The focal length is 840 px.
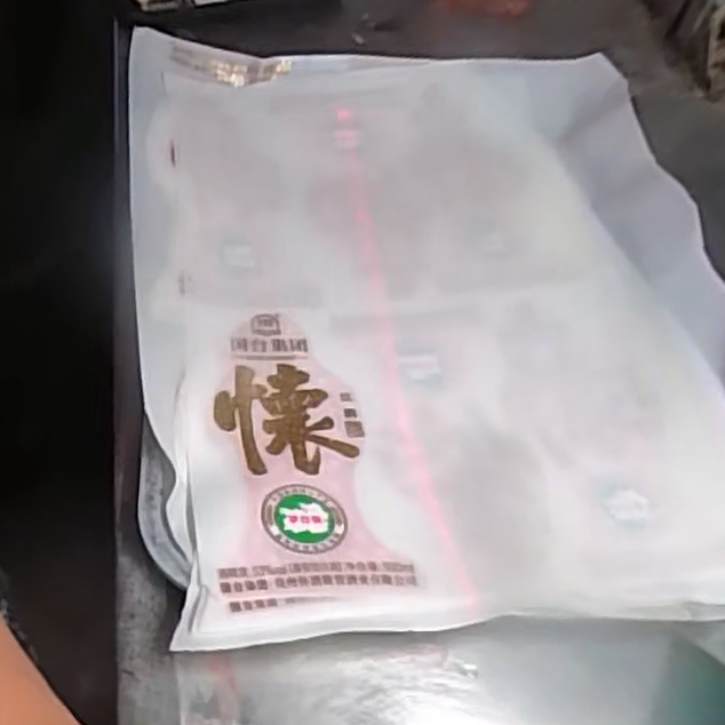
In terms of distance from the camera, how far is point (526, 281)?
1.532ft

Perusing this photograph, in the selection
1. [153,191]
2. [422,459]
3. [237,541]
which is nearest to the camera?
[237,541]

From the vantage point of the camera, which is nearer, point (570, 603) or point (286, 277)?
point (570, 603)

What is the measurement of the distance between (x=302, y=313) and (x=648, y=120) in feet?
1.02

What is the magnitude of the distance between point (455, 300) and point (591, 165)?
131mm

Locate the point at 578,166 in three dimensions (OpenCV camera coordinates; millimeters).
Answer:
(117, -111, 524)

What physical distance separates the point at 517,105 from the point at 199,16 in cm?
21.4

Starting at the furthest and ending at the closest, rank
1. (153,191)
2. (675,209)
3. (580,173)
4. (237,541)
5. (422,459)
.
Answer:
1. (580,173)
2. (675,209)
3. (153,191)
4. (422,459)
5. (237,541)

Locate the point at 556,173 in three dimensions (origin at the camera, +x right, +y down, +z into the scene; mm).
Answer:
(106, -108, 525)

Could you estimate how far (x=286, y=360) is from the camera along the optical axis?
0.40 meters

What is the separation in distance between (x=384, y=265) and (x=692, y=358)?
5.88 inches

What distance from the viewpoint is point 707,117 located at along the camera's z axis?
0.61m

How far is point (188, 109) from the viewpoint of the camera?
0.48m

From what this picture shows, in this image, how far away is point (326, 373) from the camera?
40.5 cm

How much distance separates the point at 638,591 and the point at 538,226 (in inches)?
8.59

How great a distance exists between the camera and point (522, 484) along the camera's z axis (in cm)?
38.2

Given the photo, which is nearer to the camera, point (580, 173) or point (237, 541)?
point (237, 541)

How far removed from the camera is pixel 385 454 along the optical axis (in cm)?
37.6

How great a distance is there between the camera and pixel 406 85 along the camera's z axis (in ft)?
1.74

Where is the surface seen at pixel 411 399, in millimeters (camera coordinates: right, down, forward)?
(20, 18, 405)

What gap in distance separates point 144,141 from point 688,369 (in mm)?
287

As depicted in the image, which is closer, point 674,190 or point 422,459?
point 422,459

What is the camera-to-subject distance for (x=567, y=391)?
42.8 centimetres
